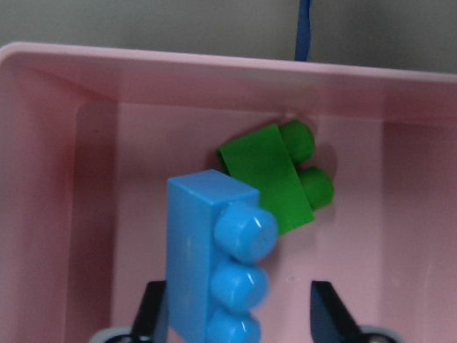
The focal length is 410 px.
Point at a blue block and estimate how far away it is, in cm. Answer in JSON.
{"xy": [221, 232], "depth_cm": 18.8}
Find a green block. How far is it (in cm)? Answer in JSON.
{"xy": [260, 159], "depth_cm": 26.5}
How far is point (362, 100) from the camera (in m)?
0.229
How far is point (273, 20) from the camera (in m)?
0.302
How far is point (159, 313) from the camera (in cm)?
12.9
